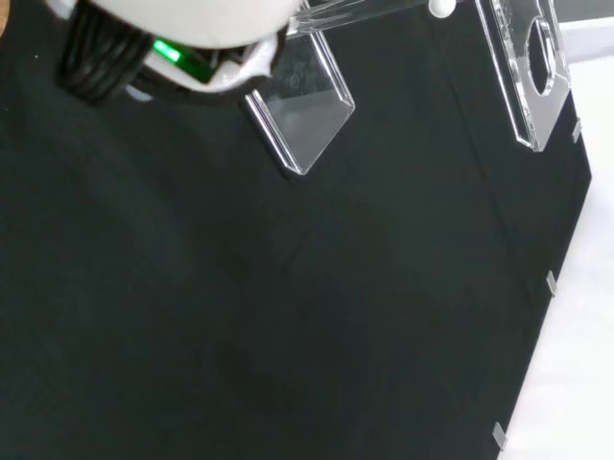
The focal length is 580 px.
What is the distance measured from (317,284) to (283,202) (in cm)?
7.8

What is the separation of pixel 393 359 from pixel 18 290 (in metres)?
0.369

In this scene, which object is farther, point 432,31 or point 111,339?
point 432,31

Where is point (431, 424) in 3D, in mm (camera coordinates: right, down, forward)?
(131, 209, 635)

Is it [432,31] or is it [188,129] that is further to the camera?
[432,31]

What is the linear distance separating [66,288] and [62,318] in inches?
0.63

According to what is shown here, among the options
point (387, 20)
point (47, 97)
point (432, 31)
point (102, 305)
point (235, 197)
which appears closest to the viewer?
point (47, 97)

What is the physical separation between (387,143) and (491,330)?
32.7cm

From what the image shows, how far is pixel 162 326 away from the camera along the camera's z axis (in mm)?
367

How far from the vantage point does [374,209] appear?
0.540 meters

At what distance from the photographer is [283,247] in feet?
1.470

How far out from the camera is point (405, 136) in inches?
22.65

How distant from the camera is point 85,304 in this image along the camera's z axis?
32.8 centimetres

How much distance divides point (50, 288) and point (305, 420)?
24.4 centimetres

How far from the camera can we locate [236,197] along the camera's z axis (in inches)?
16.14

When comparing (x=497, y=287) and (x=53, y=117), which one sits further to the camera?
(x=497, y=287)

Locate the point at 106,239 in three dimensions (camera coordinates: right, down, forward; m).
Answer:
(-0.116, 0.005, 0.337)

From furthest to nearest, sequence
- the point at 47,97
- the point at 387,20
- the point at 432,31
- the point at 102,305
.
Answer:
the point at 432,31
the point at 387,20
the point at 102,305
the point at 47,97

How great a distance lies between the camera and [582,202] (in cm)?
100.8

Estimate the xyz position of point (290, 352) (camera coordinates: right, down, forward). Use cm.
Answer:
(-1.5, 9.5, 45.9)

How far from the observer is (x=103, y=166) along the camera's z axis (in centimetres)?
33.4

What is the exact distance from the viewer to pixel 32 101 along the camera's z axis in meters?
0.303

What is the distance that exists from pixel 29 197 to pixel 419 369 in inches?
17.12
